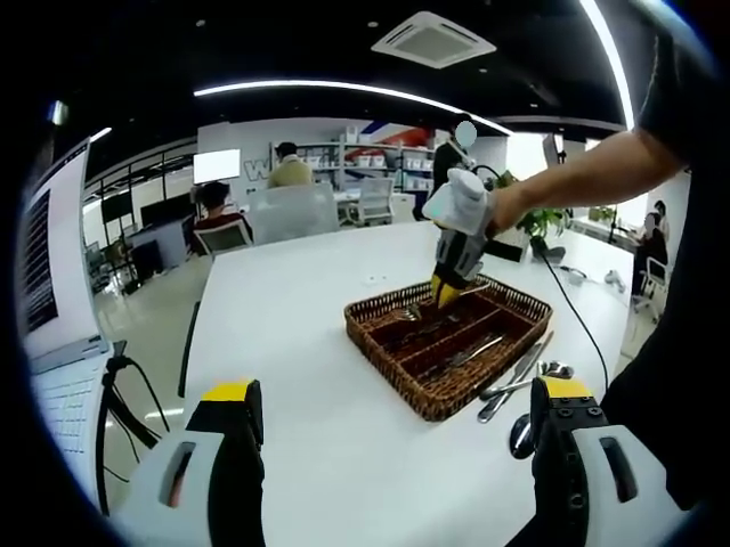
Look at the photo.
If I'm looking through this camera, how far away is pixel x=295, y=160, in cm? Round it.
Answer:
about 189 cm
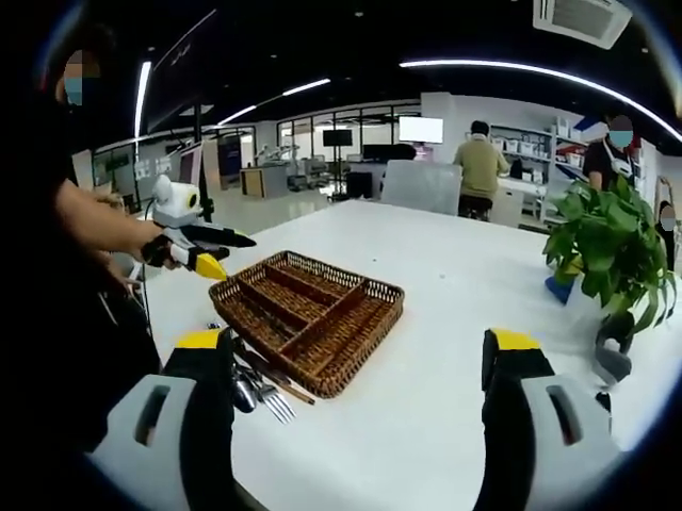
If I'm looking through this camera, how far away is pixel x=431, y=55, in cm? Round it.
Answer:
about 272 cm
